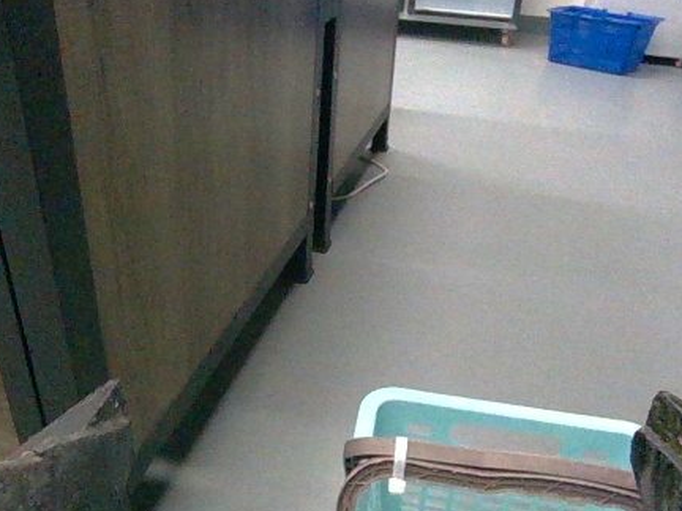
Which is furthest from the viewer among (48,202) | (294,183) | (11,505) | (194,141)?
(294,183)

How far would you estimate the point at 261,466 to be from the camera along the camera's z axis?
2.444ft

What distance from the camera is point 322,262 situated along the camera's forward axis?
1140 mm

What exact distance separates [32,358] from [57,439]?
43.9 centimetres

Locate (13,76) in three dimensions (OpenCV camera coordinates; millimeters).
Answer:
(-187, -102, 357)

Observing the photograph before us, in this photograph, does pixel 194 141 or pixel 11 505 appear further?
pixel 194 141

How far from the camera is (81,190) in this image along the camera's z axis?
1.440 feet

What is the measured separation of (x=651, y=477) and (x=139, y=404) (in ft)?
1.829

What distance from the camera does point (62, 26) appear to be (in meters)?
0.391

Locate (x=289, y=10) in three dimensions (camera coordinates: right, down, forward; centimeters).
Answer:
(-6.8, -32.3, 84.0)

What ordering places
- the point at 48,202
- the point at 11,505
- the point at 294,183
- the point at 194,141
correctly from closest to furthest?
the point at 11,505, the point at 48,202, the point at 194,141, the point at 294,183

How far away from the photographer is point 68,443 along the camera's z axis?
7.9cm

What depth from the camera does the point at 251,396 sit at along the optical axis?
838 millimetres

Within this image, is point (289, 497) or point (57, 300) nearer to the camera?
point (57, 300)

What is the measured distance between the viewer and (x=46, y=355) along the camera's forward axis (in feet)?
1.511

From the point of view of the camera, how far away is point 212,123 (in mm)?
648

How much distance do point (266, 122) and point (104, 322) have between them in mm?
406

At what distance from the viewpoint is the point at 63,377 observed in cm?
46.6

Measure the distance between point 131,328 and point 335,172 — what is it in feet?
2.397

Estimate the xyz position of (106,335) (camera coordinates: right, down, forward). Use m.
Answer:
(-0.187, 0.064, 0.497)

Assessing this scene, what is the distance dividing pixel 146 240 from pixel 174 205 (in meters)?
0.060

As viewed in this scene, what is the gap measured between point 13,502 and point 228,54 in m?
0.646
